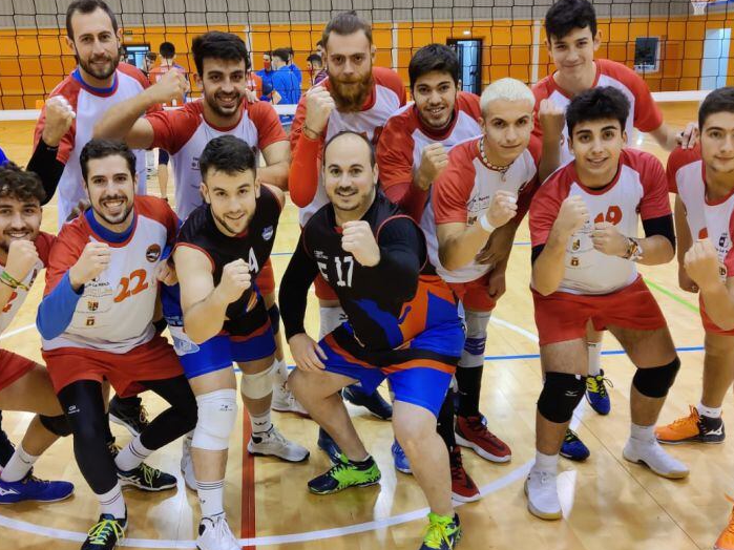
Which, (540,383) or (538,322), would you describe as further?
(540,383)

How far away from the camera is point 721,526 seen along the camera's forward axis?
3076 mm

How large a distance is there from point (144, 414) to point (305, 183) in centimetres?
153

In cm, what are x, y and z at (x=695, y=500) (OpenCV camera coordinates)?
(141, 97, 326)

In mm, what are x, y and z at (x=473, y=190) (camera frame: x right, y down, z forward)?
(457, -367, 3214)

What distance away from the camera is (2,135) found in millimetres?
16482

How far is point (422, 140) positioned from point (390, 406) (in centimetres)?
154

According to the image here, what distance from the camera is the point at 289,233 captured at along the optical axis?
796cm

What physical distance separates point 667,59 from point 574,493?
802 inches

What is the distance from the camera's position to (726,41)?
66.5 ft

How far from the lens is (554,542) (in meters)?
2.99

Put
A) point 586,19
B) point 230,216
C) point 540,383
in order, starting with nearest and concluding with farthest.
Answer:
point 230,216 < point 586,19 < point 540,383

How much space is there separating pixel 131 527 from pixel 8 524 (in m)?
0.55

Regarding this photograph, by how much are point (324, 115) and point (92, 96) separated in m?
1.17

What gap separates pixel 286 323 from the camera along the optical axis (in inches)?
125

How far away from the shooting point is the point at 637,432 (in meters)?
3.50

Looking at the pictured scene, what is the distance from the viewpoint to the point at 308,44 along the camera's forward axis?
19.4 m

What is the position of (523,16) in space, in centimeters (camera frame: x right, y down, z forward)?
(420, -698, 1998)

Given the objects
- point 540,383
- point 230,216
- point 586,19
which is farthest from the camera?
point 540,383

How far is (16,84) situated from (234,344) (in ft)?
59.7

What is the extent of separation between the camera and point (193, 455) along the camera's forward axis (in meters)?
2.92

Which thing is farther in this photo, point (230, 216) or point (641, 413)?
point (641, 413)

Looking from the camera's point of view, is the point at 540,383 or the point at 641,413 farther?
the point at 540,383
